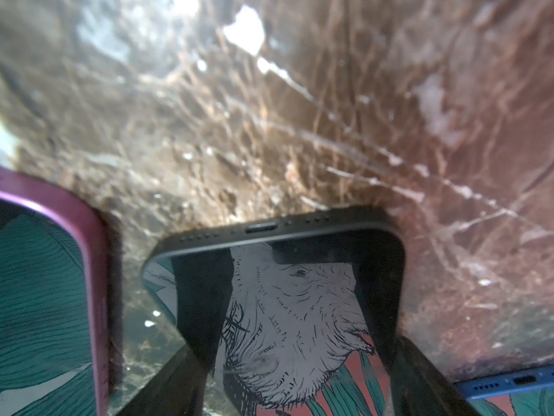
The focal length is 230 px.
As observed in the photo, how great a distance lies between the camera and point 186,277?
67 mm

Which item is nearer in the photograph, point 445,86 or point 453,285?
point 445,86

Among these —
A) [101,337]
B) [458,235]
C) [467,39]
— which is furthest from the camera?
[101,337]

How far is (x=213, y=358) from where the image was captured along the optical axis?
0.090 metres

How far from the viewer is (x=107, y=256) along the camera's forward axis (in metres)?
0.071

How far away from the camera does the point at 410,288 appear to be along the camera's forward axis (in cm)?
7.3

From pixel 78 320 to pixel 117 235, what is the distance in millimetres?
39

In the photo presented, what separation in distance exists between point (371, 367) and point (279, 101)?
0.098 meters

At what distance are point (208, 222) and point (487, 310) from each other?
9.9 centimetres

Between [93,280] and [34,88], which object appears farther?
[93,280]

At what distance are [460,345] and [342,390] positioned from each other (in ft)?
0.177

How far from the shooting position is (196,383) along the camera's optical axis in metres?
0.086

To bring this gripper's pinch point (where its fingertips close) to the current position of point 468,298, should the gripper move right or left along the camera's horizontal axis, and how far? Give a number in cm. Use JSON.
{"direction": "right", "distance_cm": 5.8}

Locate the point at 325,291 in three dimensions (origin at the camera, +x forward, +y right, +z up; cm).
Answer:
(6.9, 1.5, -2.3)

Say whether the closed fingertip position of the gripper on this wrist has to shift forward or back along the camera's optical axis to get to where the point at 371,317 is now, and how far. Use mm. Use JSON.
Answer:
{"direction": "back", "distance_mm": 20}

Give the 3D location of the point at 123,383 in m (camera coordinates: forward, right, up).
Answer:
(0.122, -0.077, -0.083)

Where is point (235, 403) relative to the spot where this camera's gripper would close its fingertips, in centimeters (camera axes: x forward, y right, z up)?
(1.6, -2.7, -3.3)

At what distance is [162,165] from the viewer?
0.054m

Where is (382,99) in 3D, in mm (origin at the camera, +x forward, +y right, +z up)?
(43, 20, 19)

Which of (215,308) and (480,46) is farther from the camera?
(215,308)

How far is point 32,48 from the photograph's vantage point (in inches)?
1.71

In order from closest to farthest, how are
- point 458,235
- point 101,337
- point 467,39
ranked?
point 467,39
point 458,235
point 101,337

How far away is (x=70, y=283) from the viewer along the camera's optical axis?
7.2cm

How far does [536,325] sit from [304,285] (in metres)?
0.095

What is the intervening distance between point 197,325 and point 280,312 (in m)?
0.028

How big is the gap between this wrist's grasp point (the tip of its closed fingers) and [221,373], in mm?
32

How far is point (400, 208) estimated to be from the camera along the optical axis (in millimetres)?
56
